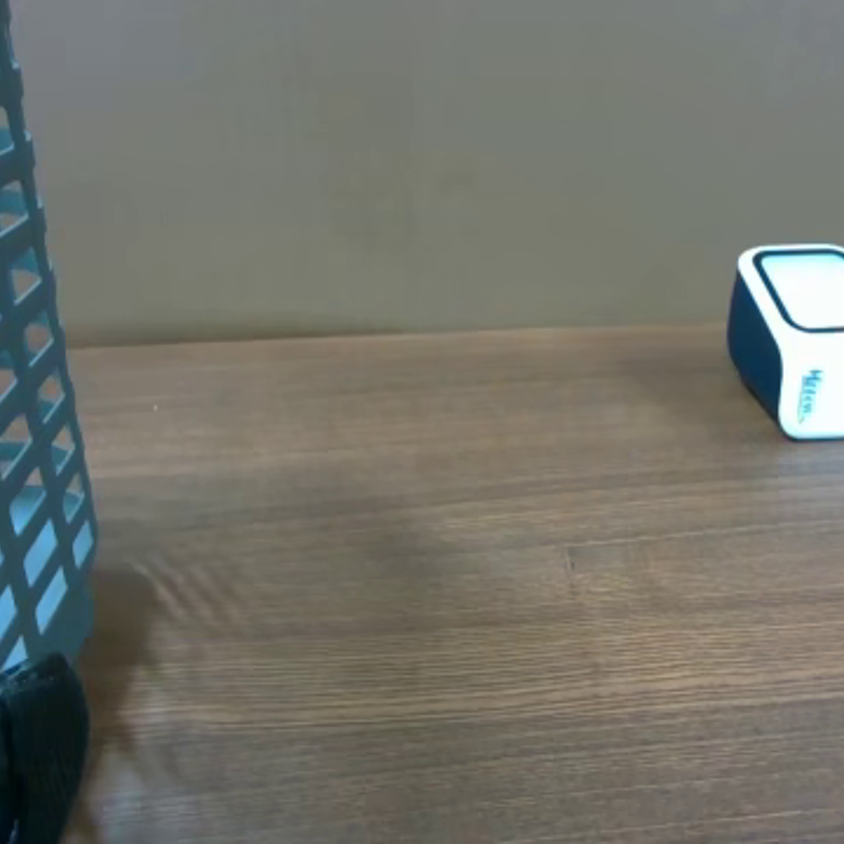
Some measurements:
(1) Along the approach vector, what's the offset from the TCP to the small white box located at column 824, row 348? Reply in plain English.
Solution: The remaining forward travel before the fingers are even with the small white box located at column 824, row 348 is 35.4 cm.
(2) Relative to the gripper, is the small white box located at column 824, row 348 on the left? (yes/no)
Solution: No.
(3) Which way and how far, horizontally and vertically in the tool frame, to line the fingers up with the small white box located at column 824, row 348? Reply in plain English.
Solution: The in-plane displacement from the gripper axis to the small white box located at column 824, row 348 amounts to 20.2 cm right and 8.6 cm down.
